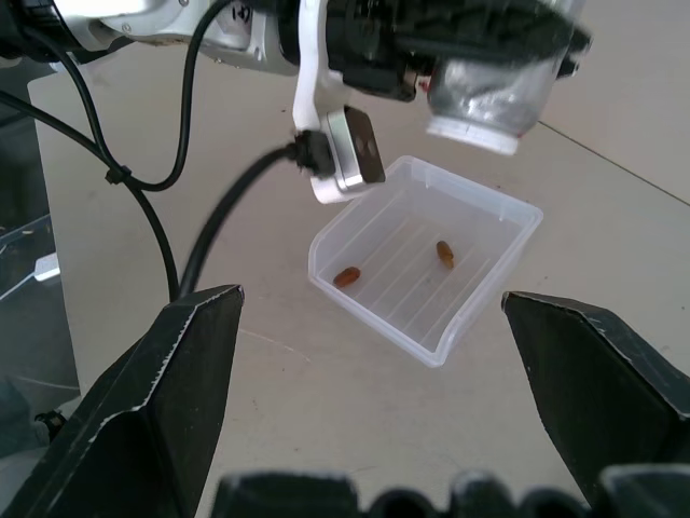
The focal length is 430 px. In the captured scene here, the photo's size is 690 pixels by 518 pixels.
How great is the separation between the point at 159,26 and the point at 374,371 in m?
0.218

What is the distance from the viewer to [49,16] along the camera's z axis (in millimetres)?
211

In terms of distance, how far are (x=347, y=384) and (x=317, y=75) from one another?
0.169m

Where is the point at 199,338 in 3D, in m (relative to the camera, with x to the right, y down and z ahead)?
(-0.025, 0.014, 0.075)

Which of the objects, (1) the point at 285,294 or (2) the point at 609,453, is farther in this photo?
(1) the point at 285,294

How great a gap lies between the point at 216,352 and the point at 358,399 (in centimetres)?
17.8

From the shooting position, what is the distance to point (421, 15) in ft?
0.478

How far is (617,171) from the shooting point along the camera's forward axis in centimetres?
31.4

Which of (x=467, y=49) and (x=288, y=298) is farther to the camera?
(x=288, y=298)

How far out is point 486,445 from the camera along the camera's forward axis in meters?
0.218

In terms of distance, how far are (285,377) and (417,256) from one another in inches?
4.73

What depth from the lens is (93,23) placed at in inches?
8.43

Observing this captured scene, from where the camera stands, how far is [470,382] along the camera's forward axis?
0.239m

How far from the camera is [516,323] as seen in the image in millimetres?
99

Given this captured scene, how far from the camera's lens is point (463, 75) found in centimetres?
15.3

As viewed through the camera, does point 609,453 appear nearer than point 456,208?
Yes

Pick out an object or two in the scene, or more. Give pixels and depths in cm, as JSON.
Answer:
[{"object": "box", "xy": [425, 264], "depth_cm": 29.2}]

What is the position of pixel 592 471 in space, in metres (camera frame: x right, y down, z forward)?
(0.043, 0.036, 0.073)
